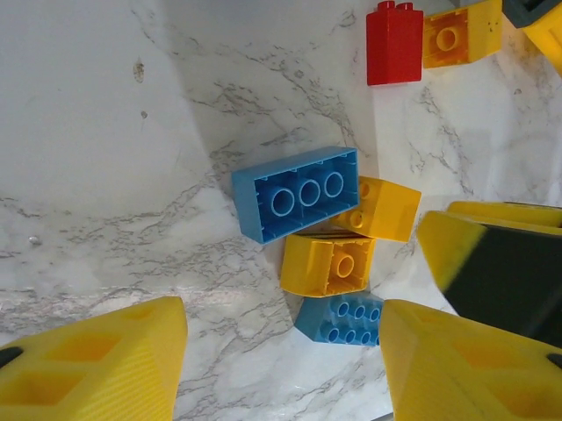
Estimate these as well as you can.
If you cut out the red brick at (x=393, y=44) and the upturned blue brick at (x=299, y=193) and pasted them in a row reversing their left-to-right order, which would be leftmost, the upturned blue brick at (x=299, y=193) or the red brick at (x=393, y=44)?
=> the red brick
Starting a slow downward pan at the top of the picture, which would a viewer see before the other: the upturned blue brick at (x=299, y=193) or the studded blue brick at (x=342, y=320)?
=> the upturned blue brick
If a laser pointer's dot moved from the upturned blue brick at (x=299, y=193) to the red brick at (x=393, y=44) on a screen displaying this picture, would it travel right or left?
=> right
